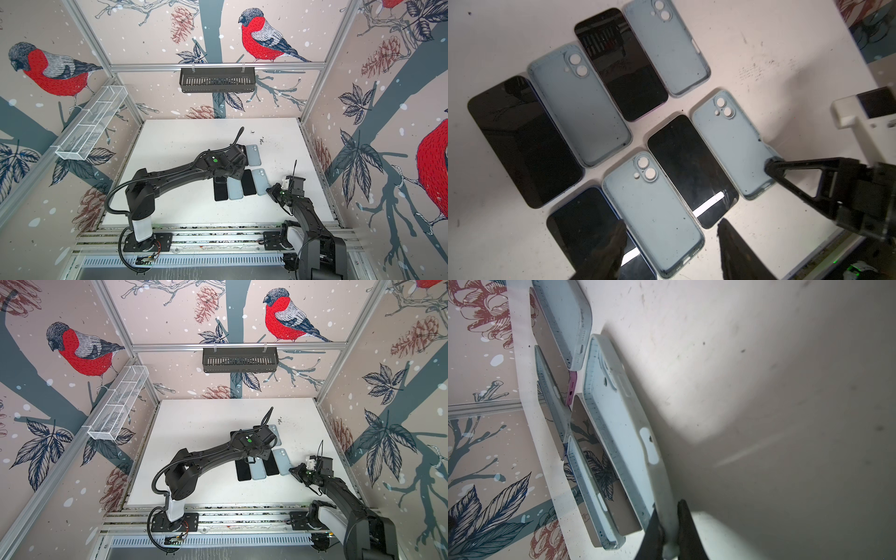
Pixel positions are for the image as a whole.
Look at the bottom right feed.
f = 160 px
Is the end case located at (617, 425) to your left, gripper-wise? yes
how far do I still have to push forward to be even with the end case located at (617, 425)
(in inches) I'd say 2.2 inches.
